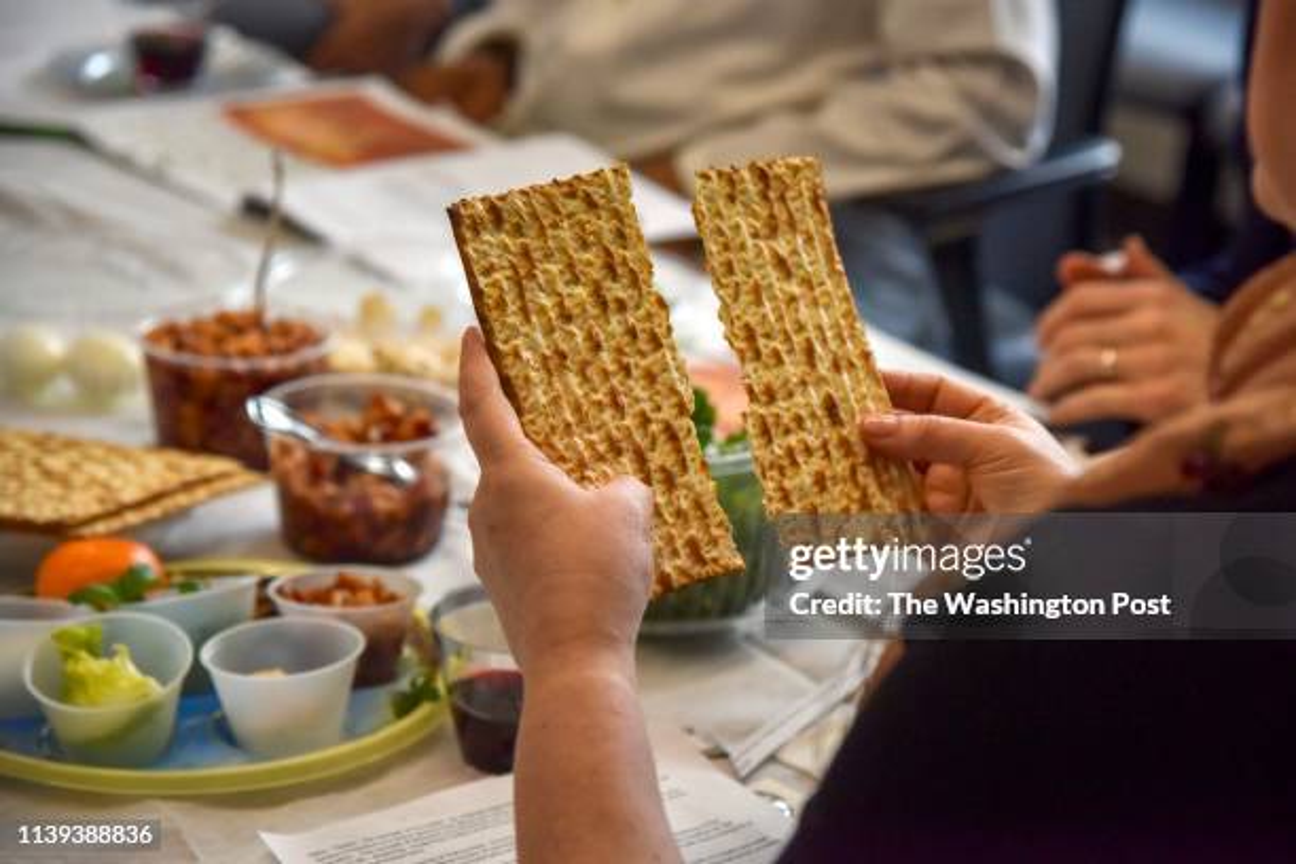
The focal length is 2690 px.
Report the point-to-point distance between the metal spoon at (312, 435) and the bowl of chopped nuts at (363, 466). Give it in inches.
1.3 in
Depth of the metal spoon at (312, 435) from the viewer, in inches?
54.7 in
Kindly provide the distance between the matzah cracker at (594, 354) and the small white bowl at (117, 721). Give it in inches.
10.8 in
